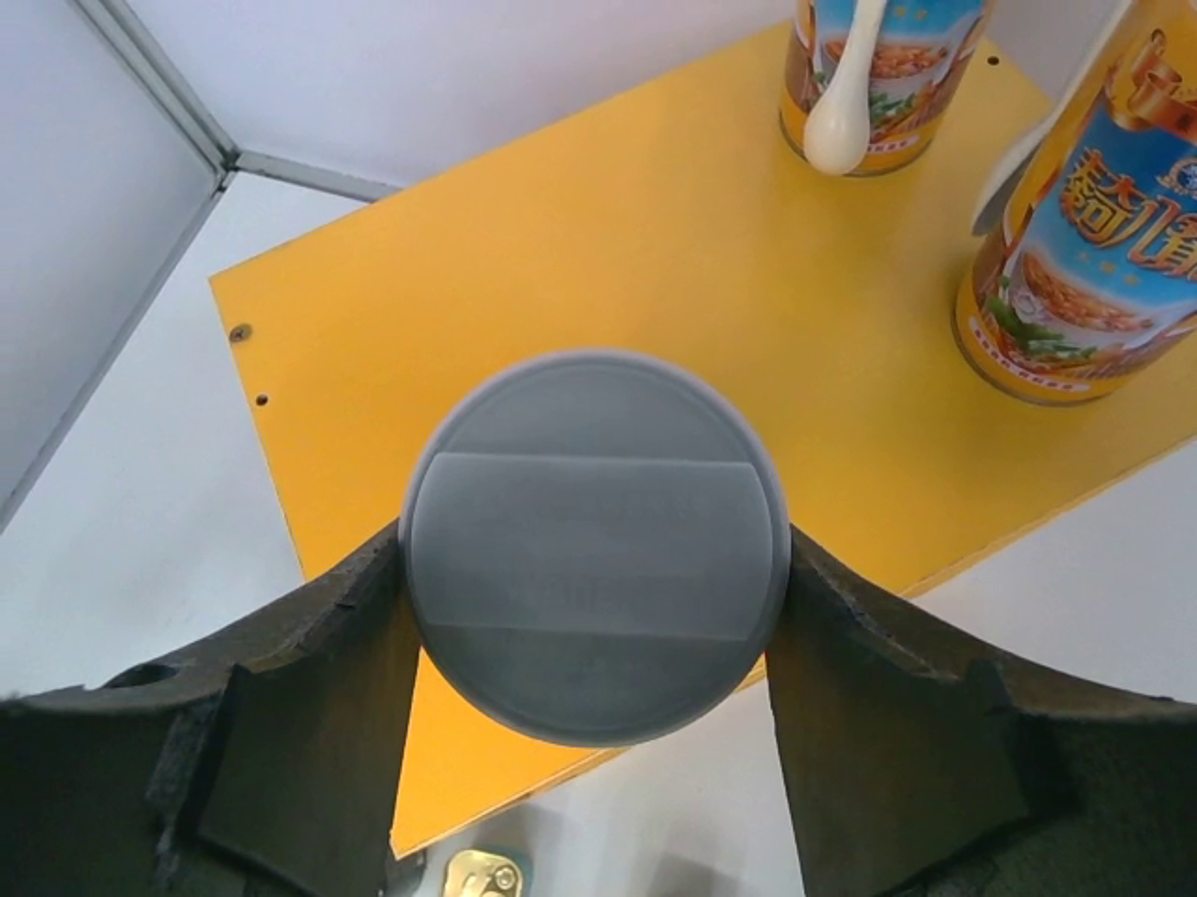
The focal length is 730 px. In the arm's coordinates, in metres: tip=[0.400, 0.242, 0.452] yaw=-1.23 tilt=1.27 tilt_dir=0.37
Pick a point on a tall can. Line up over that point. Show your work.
Tall can: at (1078, 290)
Spot straight below the gripper: (595, 530)
Offset right in the picture: about 0.129 m
Offset up in the picture: about 0.073 m
Picture right, in the arm's axes = (cos(yaw), sin(yaw)) = (cos(-1.23), sin(-1.23)) = (0.334, -0.942)
Picture up, in the arm's axes = (-sin(yaw), cos(yaw)) = (0.942, 0.334)
Move = offset right * picture right + offset up * picture up = 0.129 * (0.334, -0.942) + 0.073 * (0.942, 0.334) = (0.112, -0.097) m
Target = tip + move = (0.400, 0.242) + (0.112, -0.097) = (0.512, 0.145) m
Length of the move = sqrt(0.112^2 + (-0.097)^2) = 0.148 m
Lined up already (within 0.02 m)? 0.148 >= 0.02, so no
